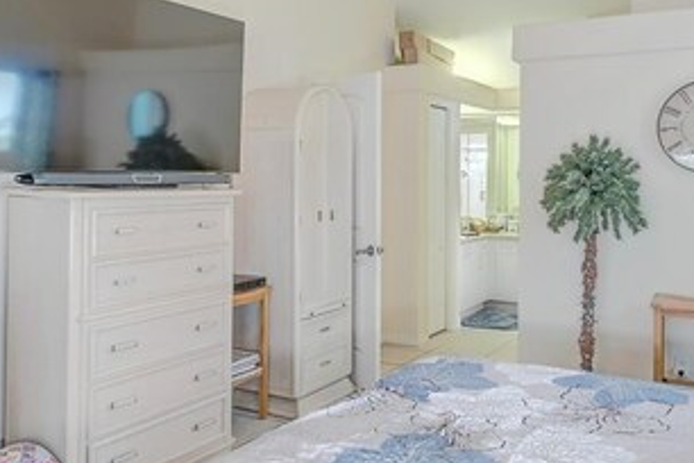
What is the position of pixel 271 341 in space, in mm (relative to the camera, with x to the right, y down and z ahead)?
(-412, 603, 4078)

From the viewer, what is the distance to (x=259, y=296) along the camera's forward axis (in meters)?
3.87

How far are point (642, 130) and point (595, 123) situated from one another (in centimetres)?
28

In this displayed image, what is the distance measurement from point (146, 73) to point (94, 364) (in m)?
1.26

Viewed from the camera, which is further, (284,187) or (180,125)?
(284,187)

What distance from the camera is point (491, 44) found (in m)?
6.04

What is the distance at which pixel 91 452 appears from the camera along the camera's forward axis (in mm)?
2880

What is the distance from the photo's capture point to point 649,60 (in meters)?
3.96

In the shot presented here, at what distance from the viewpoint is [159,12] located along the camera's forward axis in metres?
3.23

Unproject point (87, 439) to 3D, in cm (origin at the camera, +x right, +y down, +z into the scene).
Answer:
(-98, 78, 286)

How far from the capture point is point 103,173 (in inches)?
120

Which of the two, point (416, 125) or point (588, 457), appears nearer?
point (588, 457)

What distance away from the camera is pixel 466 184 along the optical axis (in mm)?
7634

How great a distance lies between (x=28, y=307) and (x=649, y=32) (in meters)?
3.49

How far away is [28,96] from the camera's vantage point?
2791 millimetres

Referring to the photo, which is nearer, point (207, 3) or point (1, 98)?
point (1, 98)

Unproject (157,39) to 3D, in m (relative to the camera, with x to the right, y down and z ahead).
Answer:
(-0.85, -0.88, 3.23)

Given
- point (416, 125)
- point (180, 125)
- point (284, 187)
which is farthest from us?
point (416, 125)

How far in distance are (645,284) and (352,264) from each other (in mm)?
1740

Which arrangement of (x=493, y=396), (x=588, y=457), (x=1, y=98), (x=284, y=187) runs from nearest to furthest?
1. (x=588, y=457)
2. (x=493, y=396)
3. (x=1, y=98)
4. (x=284, y=187)

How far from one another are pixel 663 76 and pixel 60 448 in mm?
3556

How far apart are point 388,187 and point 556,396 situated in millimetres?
3528

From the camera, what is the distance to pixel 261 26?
4.31 m
